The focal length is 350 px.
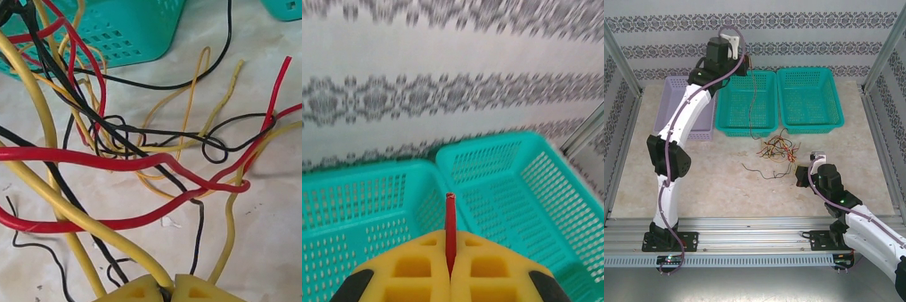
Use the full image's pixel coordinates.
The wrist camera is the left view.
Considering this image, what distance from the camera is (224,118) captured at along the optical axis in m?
0.239

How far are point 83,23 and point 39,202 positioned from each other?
14.3 cm

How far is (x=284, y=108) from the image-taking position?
0.722 feet

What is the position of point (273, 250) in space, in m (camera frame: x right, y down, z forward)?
(0.064, 0.052, 0.179)

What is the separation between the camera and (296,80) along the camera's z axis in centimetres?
22.7

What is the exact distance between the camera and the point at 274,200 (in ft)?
0.631

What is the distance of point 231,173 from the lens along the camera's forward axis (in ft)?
0.702

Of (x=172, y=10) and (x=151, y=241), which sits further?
(x=172, y=10)

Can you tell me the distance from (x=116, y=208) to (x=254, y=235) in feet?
0.323

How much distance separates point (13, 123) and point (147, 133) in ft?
0.564

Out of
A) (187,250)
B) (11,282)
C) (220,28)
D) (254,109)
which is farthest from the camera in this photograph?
(220,28)

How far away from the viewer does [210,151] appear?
23.0 cm

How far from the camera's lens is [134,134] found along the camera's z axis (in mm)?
272

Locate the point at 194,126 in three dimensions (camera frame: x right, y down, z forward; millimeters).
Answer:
(31, -17, 248)

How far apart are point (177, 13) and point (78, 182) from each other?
0.554 feet

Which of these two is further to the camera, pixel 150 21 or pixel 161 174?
pixel 150 21

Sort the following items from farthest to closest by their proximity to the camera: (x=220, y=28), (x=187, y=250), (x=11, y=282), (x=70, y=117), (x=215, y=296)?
(x=70, y=117) > (x=220, y=28) > (x=11, y=282) > (x=187, y=250) > (x=215, y=296)

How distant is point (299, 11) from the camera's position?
24.1cm

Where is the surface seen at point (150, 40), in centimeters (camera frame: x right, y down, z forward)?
(0.0, -8.7, 28.1)

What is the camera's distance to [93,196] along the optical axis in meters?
0.259

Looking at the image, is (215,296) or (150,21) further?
(150,21)

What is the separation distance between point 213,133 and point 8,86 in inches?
10.90

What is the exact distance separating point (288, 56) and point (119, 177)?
14.5 cm
